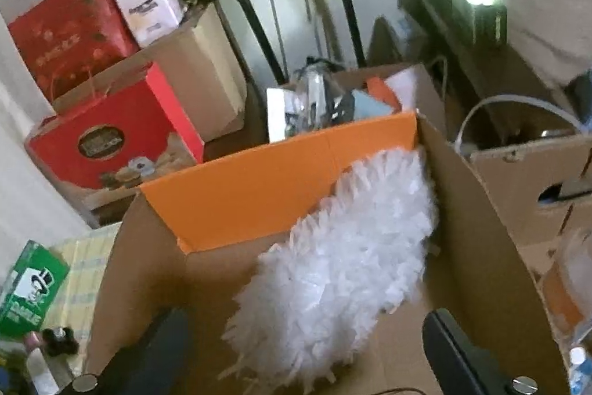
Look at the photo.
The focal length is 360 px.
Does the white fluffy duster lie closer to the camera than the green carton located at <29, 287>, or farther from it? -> Closer
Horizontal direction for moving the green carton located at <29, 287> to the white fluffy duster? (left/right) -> Right
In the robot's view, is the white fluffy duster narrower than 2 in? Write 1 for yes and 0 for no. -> 0
